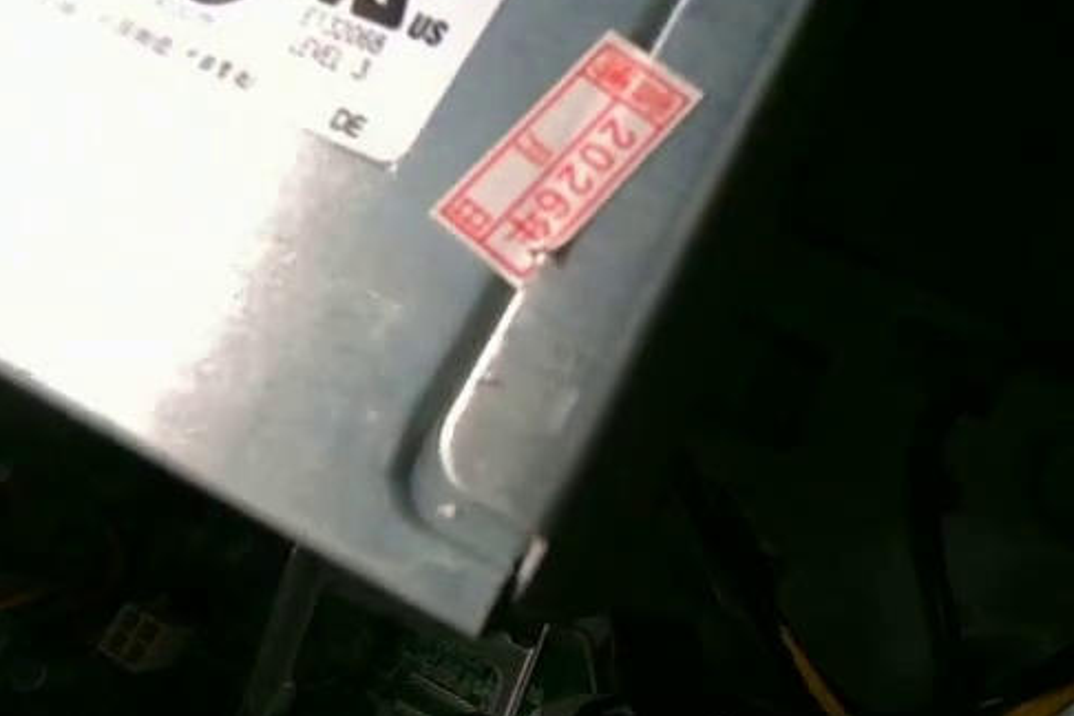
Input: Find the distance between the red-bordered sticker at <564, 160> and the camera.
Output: 47 mm
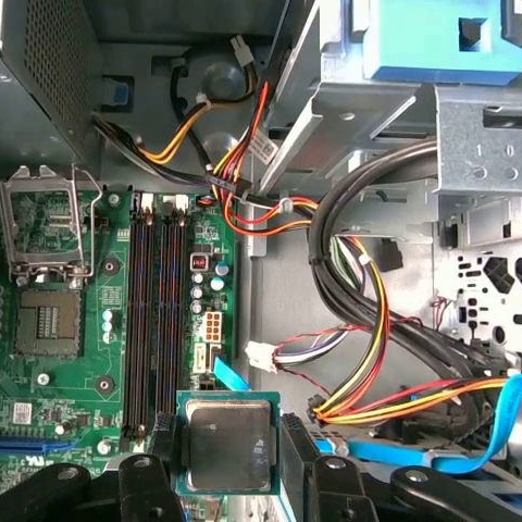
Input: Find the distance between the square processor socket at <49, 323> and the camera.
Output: 271 mm
